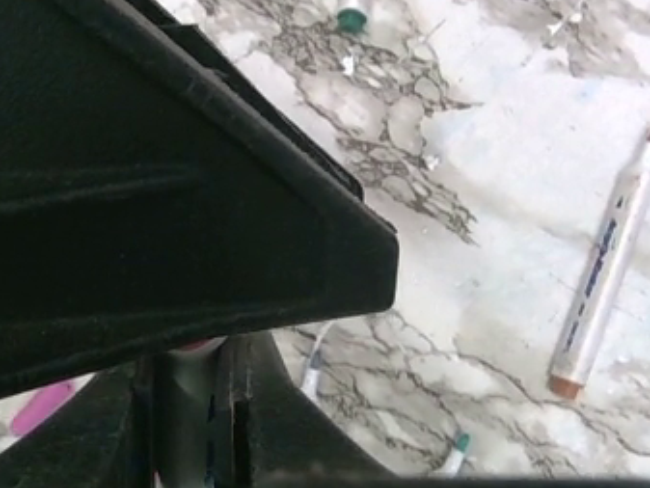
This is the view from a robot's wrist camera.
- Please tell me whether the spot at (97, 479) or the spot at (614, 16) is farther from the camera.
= spot at (614, 16)
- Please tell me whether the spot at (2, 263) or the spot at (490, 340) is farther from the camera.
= spot at (490, 340)
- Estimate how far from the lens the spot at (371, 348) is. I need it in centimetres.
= 32.3
